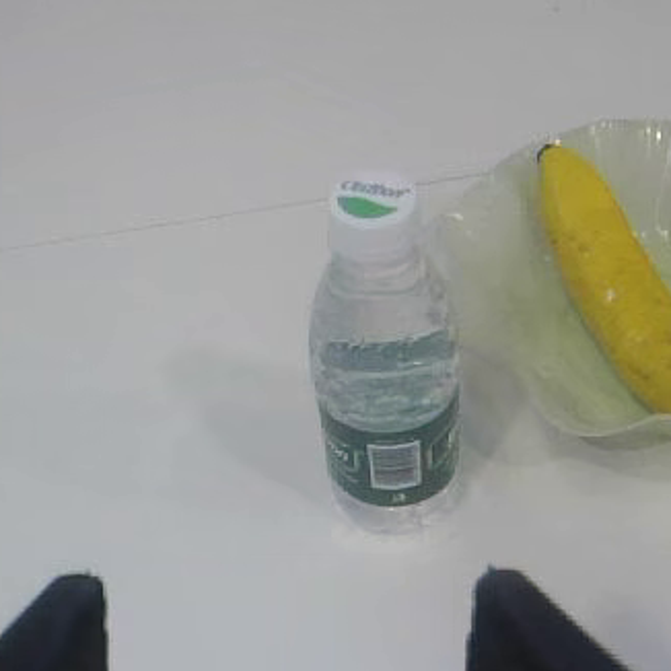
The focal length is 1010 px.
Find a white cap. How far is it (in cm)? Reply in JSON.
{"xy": [373, 204], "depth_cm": 33.0}
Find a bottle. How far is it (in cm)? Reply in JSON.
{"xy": [381, 324], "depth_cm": 36.2}
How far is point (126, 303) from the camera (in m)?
0.573
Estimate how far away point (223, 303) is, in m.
0.560
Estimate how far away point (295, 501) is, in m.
0.468
